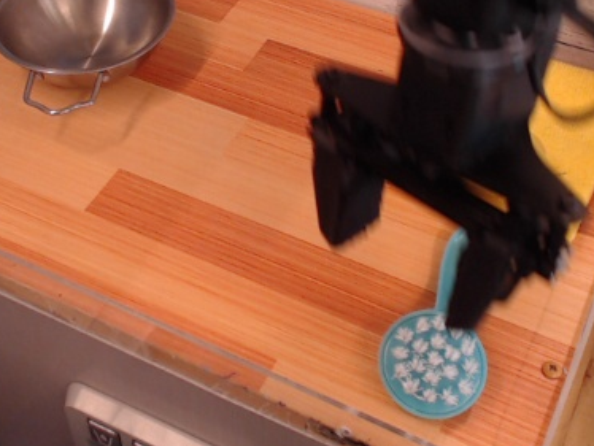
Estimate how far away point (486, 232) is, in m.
0.307
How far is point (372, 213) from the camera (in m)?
0.371
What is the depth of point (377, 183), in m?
0.361
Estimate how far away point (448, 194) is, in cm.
32.0
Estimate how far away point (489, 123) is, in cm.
29.9
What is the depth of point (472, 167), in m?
0.303
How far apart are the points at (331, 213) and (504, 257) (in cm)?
7.4
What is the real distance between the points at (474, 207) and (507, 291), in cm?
2.9
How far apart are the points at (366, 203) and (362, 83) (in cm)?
5.2
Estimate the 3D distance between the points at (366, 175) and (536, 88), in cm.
6.9
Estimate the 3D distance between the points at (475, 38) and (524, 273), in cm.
8.8
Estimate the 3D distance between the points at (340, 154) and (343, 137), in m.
0.006
